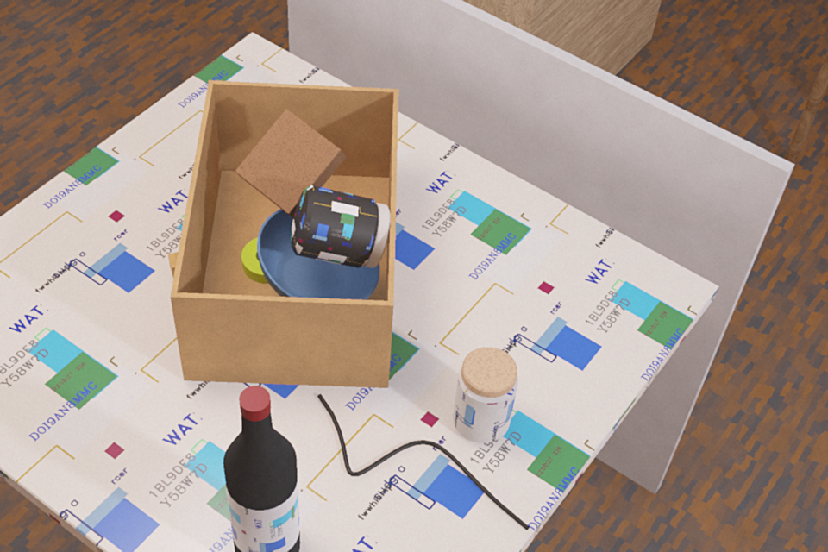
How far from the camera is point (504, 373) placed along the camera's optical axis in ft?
4.647

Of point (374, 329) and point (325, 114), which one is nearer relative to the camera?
point (374, 329)

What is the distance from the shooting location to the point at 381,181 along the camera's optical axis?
69.42 inches

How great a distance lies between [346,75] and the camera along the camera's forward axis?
6.757ft

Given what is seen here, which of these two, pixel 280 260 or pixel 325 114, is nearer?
pixel 280 260

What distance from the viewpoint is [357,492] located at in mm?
1434

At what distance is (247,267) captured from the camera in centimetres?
161.9

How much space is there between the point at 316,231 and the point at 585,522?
1024 millimetres

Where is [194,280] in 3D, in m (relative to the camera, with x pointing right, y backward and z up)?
(-0.281, -1.534, -0.006)

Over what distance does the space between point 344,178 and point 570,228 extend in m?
0.338

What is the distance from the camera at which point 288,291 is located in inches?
60.86

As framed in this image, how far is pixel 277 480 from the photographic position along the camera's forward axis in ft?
3.993

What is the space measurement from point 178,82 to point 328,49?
3.271ft

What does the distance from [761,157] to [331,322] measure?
0.640 meters

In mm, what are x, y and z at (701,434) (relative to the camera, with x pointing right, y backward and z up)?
(567, -2363, -312)

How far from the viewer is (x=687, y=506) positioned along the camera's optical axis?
7.404ft

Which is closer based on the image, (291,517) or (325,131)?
(291,517)
